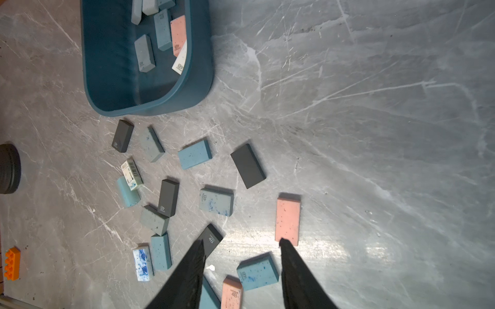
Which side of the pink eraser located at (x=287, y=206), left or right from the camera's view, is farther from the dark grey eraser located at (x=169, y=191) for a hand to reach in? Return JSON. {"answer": "right"}
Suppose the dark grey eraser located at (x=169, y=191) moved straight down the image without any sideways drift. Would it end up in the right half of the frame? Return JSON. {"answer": "no"}
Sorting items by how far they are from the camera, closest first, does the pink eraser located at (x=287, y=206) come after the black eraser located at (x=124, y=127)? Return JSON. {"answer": "no"}
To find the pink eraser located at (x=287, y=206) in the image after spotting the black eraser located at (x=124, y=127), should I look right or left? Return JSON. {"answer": "right"}
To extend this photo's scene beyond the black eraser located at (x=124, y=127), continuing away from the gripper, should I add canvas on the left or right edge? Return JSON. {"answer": "left"}
